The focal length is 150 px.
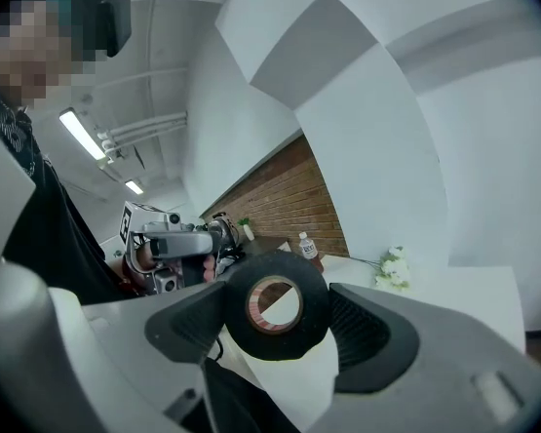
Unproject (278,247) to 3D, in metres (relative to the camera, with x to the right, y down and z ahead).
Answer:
(0.067, 0.271, 1.275)

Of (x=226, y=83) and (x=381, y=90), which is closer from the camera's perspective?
(x=381, y=90)

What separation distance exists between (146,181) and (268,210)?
4.641 metres

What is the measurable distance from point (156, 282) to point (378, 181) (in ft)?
1.996

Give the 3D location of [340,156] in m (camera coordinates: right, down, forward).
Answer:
(0.252, -0.216, 0.473)

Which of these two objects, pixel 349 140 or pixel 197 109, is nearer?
pixel 349 140

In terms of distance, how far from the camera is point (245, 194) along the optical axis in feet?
5.383

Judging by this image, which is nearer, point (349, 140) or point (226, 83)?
point (349, 140)

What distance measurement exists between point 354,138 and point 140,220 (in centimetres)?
59.1

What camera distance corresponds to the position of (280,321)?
0.500m

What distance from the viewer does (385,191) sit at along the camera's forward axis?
1.311 feet

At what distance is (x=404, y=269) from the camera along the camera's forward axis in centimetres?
36.6

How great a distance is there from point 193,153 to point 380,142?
2509mm

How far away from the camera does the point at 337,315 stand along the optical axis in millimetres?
73

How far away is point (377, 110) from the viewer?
0.306 meters

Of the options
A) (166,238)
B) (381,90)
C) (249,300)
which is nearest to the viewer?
(249,300)

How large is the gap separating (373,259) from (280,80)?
786 millimetres

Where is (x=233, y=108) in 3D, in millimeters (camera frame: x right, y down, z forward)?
(-272, -768, 893)

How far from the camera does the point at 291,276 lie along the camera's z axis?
0.086 m

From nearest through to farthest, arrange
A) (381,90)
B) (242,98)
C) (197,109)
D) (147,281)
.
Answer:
1. (147,281)
2. (381,90)
3. (242,98)
4. (197,109)

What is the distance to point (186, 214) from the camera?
4960 mm

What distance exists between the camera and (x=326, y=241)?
98.9cm

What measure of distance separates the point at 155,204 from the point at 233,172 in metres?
4.804
